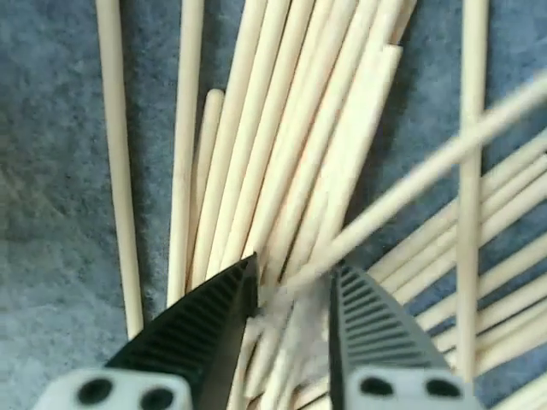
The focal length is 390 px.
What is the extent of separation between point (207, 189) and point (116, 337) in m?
0.078

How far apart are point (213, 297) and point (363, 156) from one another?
5.8 cm

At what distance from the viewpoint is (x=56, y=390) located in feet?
0.232

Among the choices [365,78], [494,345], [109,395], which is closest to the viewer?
[109,395]

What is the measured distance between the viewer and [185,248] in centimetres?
12.9

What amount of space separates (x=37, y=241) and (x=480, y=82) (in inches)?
5.93

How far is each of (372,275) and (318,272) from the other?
20 millimetres

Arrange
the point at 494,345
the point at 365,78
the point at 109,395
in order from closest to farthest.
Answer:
the point at 109,395, the point at 365,78, the point at 494,345

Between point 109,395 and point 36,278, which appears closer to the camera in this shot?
point 109,395

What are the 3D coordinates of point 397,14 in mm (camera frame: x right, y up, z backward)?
(32, 48, -98)

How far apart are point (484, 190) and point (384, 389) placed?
69mm

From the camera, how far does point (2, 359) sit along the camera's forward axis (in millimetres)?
165

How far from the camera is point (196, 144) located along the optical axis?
0.117 metres

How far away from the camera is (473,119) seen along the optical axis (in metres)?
0.104

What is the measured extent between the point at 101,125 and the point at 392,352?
0.104 metres

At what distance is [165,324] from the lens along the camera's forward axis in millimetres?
95

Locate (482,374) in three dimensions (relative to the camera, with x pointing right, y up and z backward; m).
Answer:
(0.077, -0.062, -0.142)

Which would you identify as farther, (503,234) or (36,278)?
(36,278)

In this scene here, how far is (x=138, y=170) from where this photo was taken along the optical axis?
12.4 cm

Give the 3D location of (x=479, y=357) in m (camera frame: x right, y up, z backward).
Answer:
(0.071, -0.052, -0.132)

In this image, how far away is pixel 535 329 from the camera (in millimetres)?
127

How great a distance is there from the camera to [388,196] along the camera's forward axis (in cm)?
11.3

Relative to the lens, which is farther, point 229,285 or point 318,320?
point 318,320
